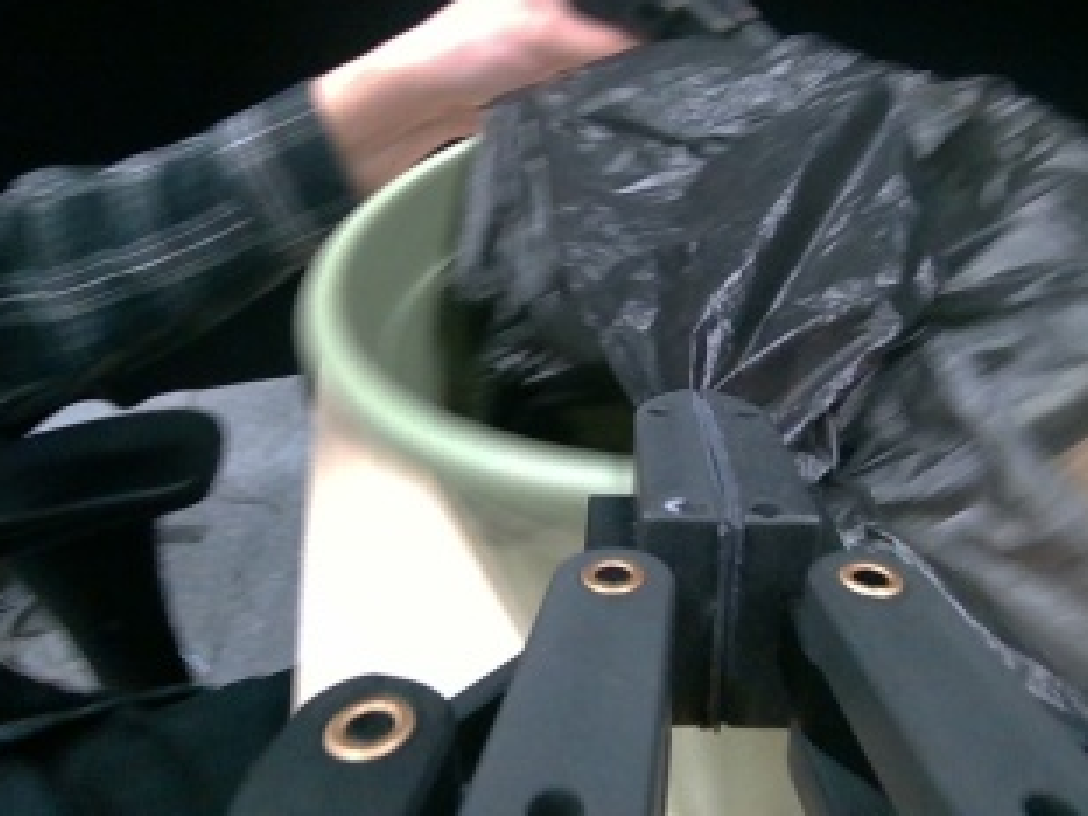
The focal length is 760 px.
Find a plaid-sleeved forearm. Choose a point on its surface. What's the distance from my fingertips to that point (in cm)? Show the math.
Where the fingertips would meet: pixel (678, 440), depth: about 11.2 cm
Plaid-sleeved forearm: pixel (43, 281), depth: about 35.5 cm
Ahead = object depth - fingertip depth = 35.5 - 11.2 = 24.3 cm
Right of the fingertips: about -27.9 cm
Down from the fingertips: about -6.0 cm
Distance = sqrt(ahead^2 + right^2 + down^2) = sqrt(24.3^2 + (-27.9)^2 + (-6.0)^2) = 37.5 cm
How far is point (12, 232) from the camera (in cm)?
35.2
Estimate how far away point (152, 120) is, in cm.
109.0
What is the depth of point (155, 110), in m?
1.08
